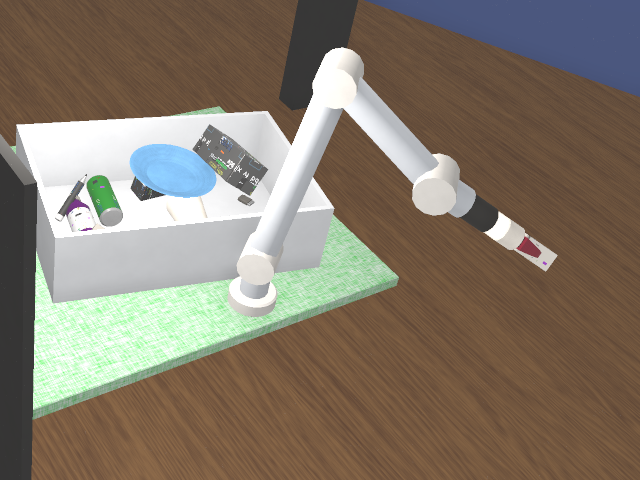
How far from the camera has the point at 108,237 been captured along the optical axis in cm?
185.2

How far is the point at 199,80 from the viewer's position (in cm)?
448.1

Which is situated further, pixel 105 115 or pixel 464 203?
pixel 105 115

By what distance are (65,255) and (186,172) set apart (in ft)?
1.305

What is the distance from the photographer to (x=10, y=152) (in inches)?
55.69

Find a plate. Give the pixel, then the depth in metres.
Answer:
[172, 170], 2.120 metres

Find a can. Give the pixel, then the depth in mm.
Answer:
[104, 200], 2108 mm

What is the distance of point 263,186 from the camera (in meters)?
2.364

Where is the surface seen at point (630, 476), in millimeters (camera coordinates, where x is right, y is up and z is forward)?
(1001, -762, 3039)

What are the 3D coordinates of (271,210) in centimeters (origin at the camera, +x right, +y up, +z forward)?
(-9.5, 5.8, 184.5)

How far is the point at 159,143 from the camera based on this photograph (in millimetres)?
2241

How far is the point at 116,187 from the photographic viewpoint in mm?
2240

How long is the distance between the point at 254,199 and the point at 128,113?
1994 millimetres

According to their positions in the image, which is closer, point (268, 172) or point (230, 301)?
point (230, 301)

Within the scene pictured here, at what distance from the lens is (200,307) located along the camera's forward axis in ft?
6.491

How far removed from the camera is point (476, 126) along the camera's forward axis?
467.0 cm

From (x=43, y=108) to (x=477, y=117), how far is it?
2101 millimetres

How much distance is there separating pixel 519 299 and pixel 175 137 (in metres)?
1.852

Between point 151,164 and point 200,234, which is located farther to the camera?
point 151,164
